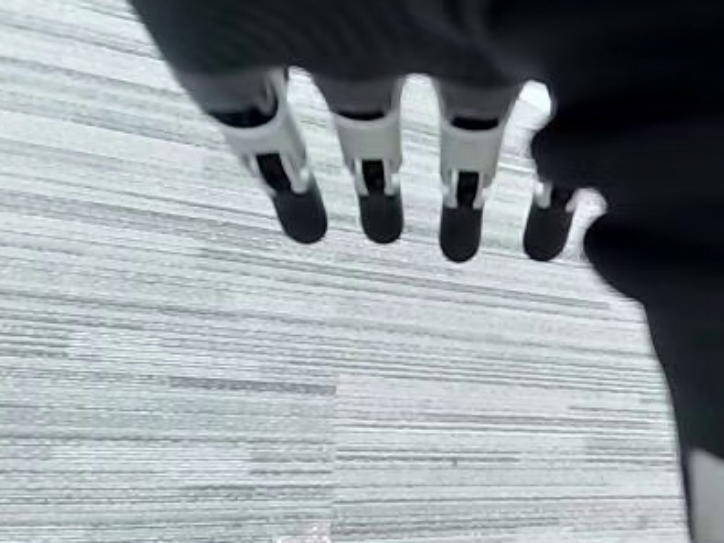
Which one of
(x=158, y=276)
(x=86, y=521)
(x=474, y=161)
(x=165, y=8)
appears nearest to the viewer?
(x=165, y=8)

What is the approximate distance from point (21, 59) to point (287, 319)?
1.181 feet

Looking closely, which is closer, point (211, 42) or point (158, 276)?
point (211, 42)

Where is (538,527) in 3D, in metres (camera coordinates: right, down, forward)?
(0.203, 0.297, 0.590)

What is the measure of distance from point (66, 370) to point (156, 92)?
30.4cm

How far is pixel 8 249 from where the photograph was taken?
1.917 feet

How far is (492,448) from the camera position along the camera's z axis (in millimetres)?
612

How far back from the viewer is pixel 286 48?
8.6cm

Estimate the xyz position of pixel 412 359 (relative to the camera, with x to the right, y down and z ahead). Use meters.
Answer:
(0.057, 0.101, 0.630)

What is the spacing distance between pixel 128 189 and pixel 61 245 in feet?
0.276

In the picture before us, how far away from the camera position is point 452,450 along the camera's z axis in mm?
602

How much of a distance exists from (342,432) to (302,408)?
1.94 inches

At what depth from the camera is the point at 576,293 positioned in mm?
707

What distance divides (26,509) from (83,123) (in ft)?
1.225

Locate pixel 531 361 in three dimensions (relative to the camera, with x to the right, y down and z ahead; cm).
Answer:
(21.0, 11.0, 66.0)

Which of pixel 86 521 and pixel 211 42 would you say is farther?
pixel 86 521

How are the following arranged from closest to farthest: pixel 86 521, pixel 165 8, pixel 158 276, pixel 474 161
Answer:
1. pixel 165 8
2. pixel 474 161
3. pixel 86 521
4. pixel 158 276

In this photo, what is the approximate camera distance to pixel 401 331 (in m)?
0.638

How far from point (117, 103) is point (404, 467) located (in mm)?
483

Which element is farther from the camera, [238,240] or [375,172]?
[238,240]

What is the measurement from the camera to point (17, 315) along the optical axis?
0.566 meters

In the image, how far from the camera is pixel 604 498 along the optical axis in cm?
61.8

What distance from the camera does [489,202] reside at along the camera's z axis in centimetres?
72.0
